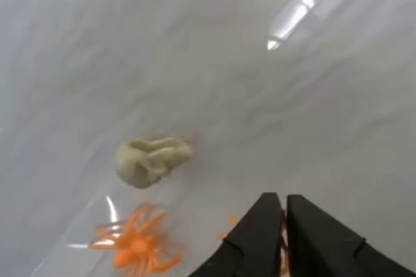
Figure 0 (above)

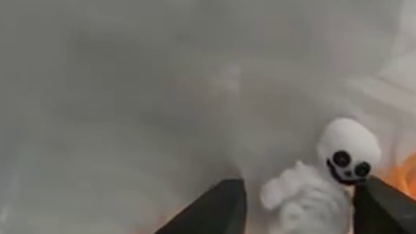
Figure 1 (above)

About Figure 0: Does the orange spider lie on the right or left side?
left
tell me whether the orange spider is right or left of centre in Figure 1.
right
